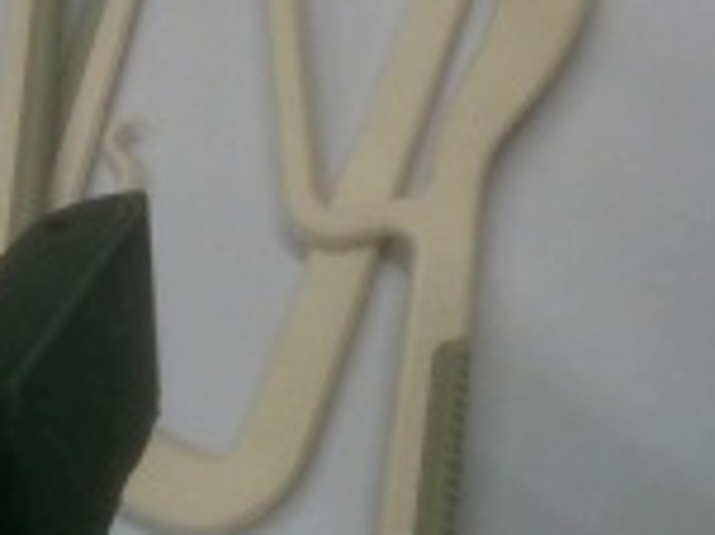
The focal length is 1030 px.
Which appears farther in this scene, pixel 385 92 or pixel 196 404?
pixel 385 92

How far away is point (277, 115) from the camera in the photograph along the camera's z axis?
0.675 feet

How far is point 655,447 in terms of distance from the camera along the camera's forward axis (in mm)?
162

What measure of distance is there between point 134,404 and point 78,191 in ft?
0.381

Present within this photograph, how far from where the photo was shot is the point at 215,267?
19.1 cm

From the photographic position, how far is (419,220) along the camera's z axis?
7.29 inches

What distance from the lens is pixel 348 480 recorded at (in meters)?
0.168

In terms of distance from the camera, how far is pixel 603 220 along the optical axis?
0.183 metres

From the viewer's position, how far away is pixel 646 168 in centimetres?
18.6

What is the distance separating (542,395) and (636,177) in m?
0.046

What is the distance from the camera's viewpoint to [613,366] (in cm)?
17.0

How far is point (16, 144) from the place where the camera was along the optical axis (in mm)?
210

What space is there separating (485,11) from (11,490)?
166 mm

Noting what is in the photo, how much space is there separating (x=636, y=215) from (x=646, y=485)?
0.159ft

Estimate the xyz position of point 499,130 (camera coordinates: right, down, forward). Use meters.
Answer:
(0.027, -0.026, 0.193)

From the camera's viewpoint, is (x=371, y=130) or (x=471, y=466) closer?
(x=471, y=466)

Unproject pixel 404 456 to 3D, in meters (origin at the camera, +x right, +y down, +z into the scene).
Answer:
(0.008, 0.030, 0.165)

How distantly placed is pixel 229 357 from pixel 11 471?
0.114 meters

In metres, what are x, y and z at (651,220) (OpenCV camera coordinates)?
(0.052, -0.009, 0.181)
